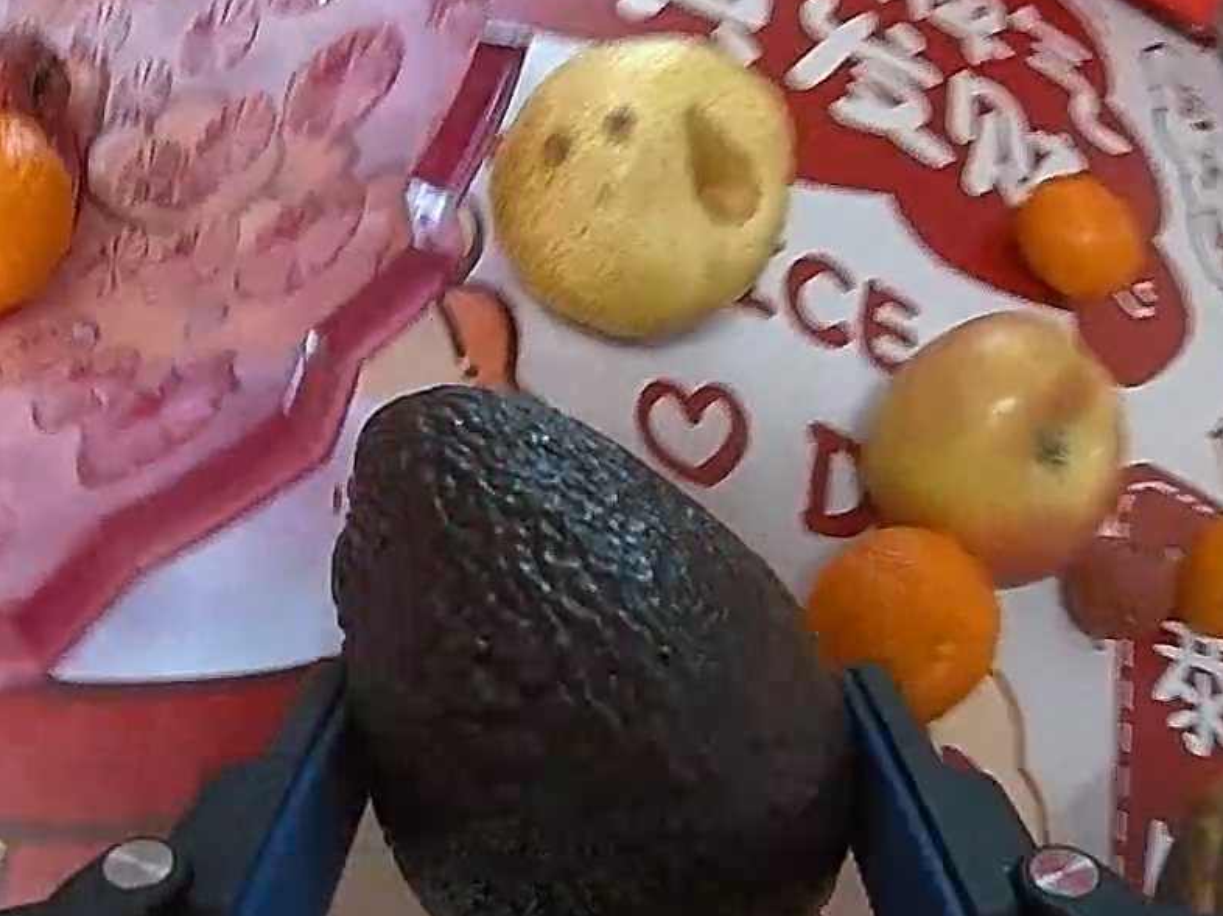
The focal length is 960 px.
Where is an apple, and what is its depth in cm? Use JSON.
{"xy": [996, 444], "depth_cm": 19.8}
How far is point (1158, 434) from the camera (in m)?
0.302
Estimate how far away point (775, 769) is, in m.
0.089
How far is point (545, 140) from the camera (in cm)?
19.3
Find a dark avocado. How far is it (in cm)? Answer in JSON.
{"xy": [598, 717], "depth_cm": 8.6}
